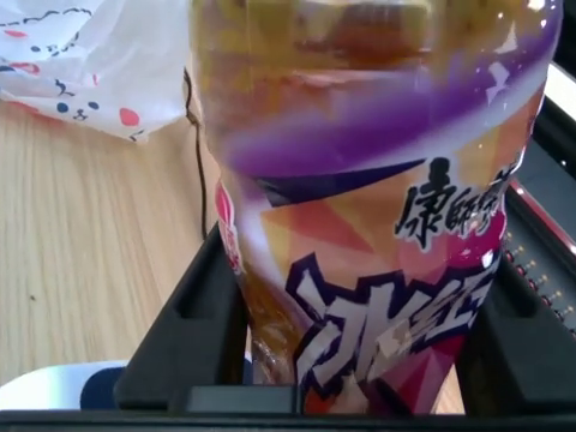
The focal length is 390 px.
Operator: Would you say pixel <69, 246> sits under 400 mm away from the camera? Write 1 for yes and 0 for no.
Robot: 1
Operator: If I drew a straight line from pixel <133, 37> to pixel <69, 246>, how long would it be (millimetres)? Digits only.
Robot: 187
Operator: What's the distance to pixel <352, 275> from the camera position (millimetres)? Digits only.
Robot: 68
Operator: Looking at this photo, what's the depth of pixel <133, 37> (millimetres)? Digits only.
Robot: 343
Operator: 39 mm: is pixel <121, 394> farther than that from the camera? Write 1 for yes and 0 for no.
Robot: 1
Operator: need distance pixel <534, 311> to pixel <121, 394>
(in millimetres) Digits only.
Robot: 82
